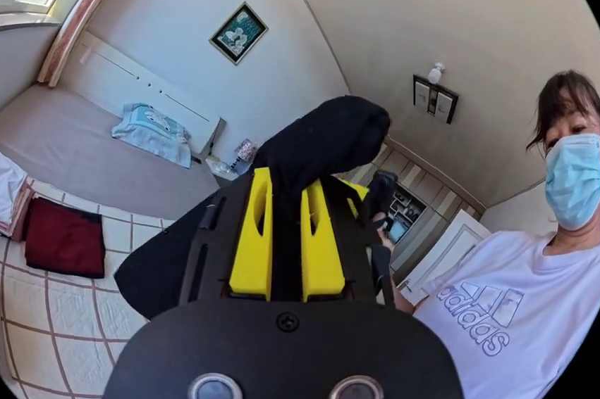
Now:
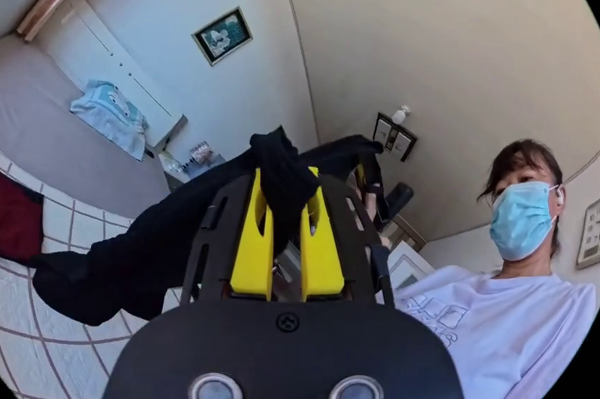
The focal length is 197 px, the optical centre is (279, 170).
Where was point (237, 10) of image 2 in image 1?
[244, 5]
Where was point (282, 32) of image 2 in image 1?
[296, 15]
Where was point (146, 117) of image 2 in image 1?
[186, 127]
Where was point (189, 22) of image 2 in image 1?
[202, 30]
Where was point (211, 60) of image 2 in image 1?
[234, 60]
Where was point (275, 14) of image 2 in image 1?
[284, 0]
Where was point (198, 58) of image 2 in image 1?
[221, 61]
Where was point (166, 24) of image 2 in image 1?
[182, 38]
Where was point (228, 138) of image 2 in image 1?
[269, 131]
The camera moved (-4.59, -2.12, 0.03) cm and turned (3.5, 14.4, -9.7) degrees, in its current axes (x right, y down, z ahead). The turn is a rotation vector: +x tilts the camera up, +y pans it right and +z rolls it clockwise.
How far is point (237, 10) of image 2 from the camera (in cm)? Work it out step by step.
Same point in image 1: (244, 5)
Lens distortion: too large to triangulate
Depth by eye ≈ 195.5 cm
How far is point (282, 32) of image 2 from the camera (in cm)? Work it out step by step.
Same point in image 1: (296, 15)
Lens distortion: too large to triangulate
Depth by eye ≈ 256.7 cm
